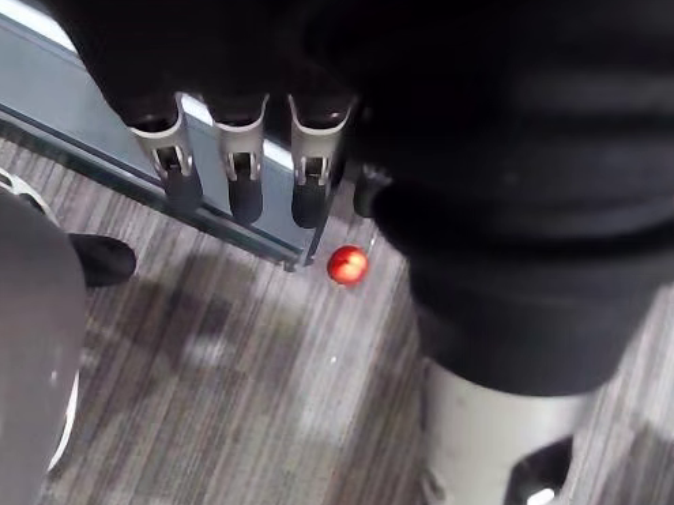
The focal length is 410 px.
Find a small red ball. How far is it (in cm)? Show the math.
Position in the image: (349, 263)
Edge pixels: (339, 283), (357, 247)
Size in pixels = sqrt((357 - 339)^2 + (283 - 247)^2) = 40 px
Actual size ≈ 6.0 cm
Distance = focal length * actual size / size in pixels = 410 * 6.0 / 40 = 61.5 cm
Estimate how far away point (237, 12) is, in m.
0.064
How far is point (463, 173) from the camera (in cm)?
6.4
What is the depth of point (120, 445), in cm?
57.1
